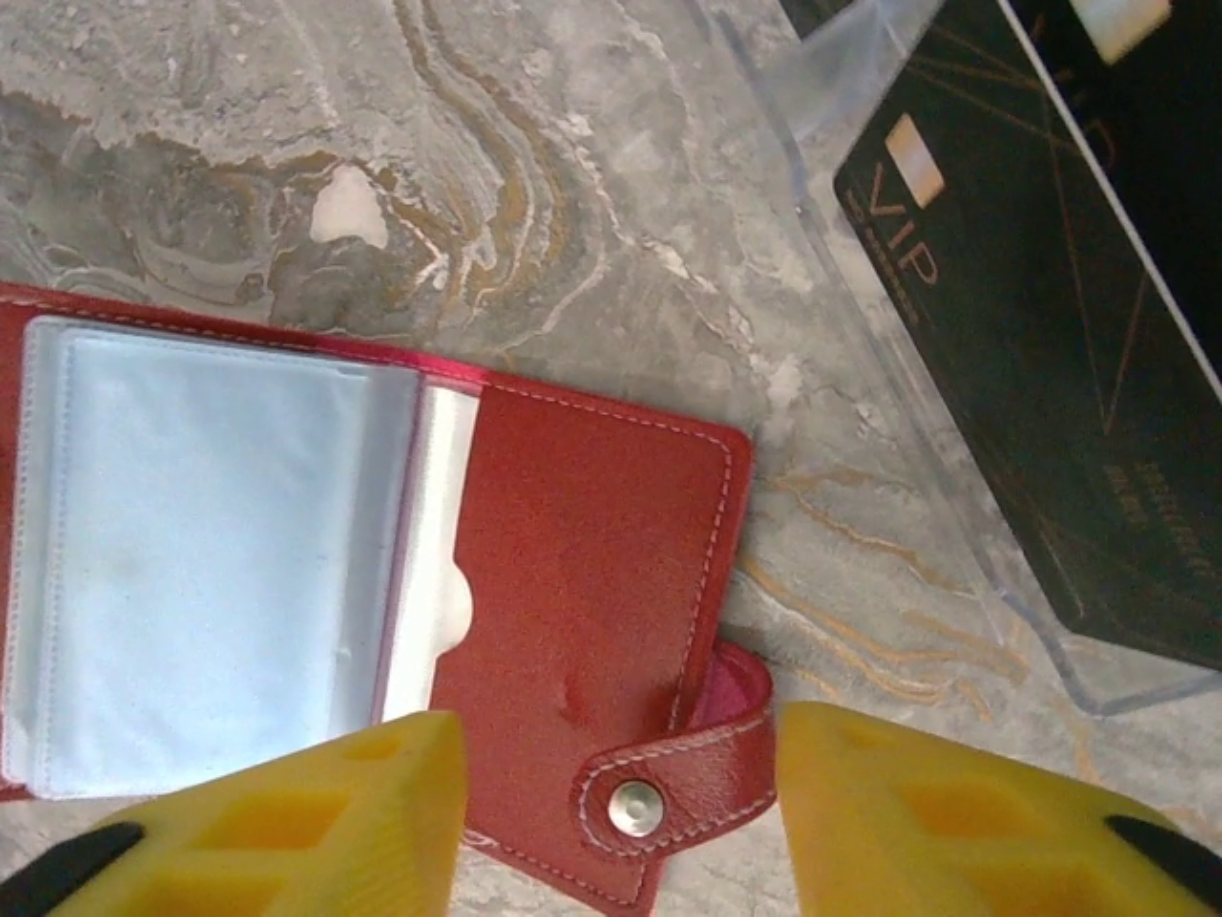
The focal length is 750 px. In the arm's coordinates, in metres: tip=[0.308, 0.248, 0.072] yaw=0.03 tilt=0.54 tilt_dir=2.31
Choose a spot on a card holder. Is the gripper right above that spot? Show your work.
Card holder: pixel (573, 575)
Spot straight below the gripper: (717, 634)
Gap right in the picture ≈ -0.029 m
Gap up in the picture ≈ 0.010 m
Picture right, in the arm's axes = (cos(yaw), sin(yaw)) = (cos(0.03), sin(0.03)) = (1.000, 0.030)
Picture up, in the arm's axes = (-sin(yaw), cos(yaw)) = (-0.030, 1.000)
Move = gap right * picture right + gap up * picture up = -0.029 * (1.000, 0.030) + 0.010 * (-0.030, 1.000) = (-0.029, 0.009) m
Target = tip + move = (0.308, 0.248) + (-0.029, 0.009) = (0.279, 0.257) m
Distance to move = sqrt((-0.029)^2 + 0.009^2) = 0.030 m
Lined up (within 0.02 m)? 0.030 >= 0.02, so no
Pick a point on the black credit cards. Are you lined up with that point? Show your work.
Black credit cards: pixel (1032, 287)
Spot straight below the gripper: (717, 634)
Gap right in the picture ≈ 0.048 m
Gap up in the picture ≈ 0.056 m
Picture right, in the arm's axes = (cos(yaw), sin(yaw)) = (cos(0.03), sin(0.03)) = (1.000, 0.030)
Picture up, in the arm's axes = (-sin(yaw), cos(yaw)) = (-0.030, 1.000)
Move = gap right * picture right + gap up * picture up = 0.048 * (1.000, 0.030) + 0.056 * (-0.030, 1.000) = (0.046, 0.057) m
Target = tip + move = (0.308, 0.248) + (0.046, 0.057) = (0.354, 0.305) m
Distance to move = sqrt(0.046^2 + 0.057^2) = 0.073 m
Lined up (within 0.02 m)? 0.073 >= 0.02, so no
